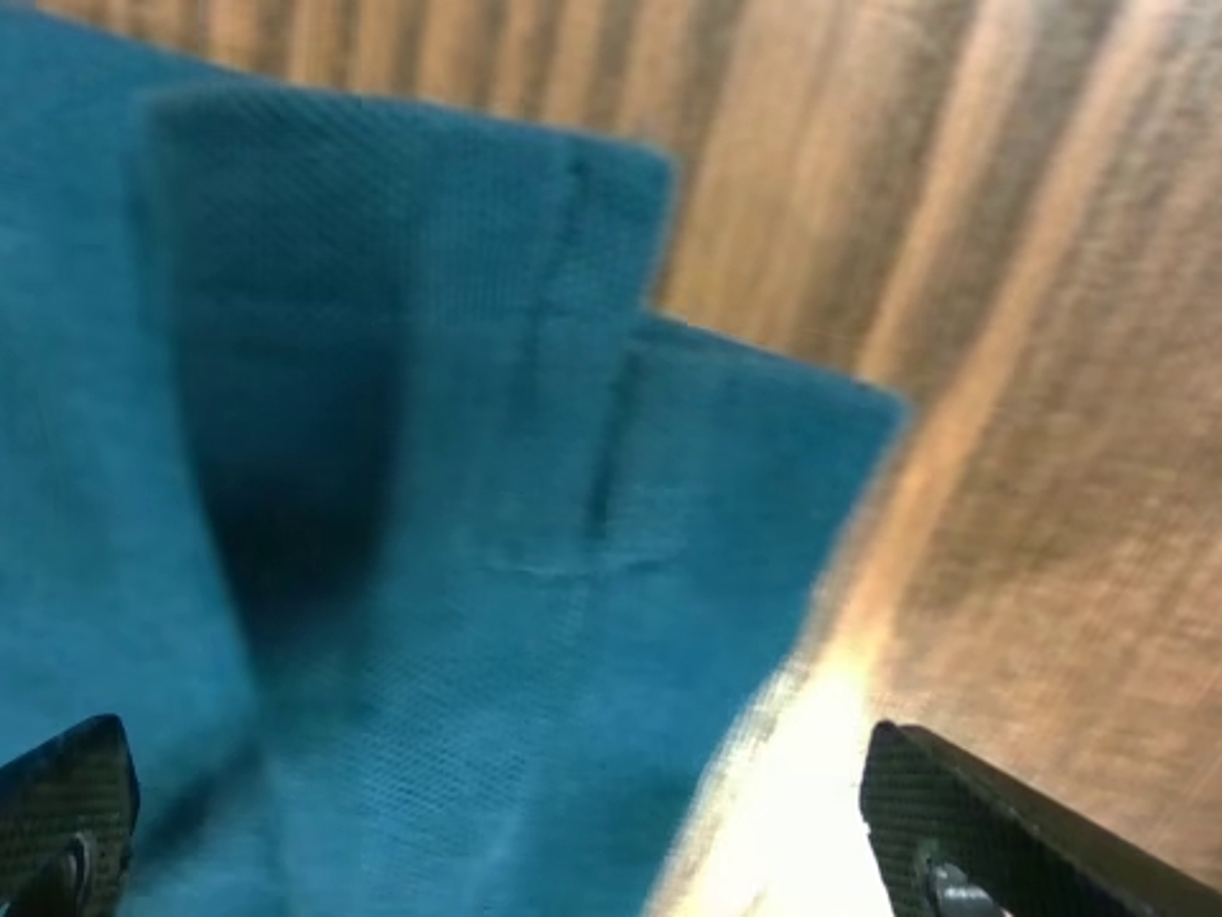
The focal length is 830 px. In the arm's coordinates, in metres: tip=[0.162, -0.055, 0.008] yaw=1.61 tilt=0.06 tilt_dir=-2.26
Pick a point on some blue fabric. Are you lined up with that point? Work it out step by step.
Blue fabric: at (227, 444)
Going straight down, the gripper lands at: (522, 665)
Offset right in the image ≈ -0.037 m
Offset up in the image ≈ 0.030 m
Image right, in the arm's axes = (cos(yaw), sin(yaw)) = (cos(1.61), sin(1.61)) = (-0.039, 0.999)
Image up, in the arm's axes = (-sin(yaw), cos(yaw)) = (-0.999, -0.039)
Move = offset right * image right + offset up * image up = -0.037 * (-0.039, 0.999) + 0.030 * (-0.999, -0.039) = (-0.029, -0.038) m
Target = tip + move = (0.162, -0.055) + (-0.029, -0.038) = (0.133, -0.093) m
Distance to move = sqrt((-0.029)^2 + (-0.038)^2) = 0.048 m
Lined up (within 0.02 m)? 0.048 >= 0.02, so no
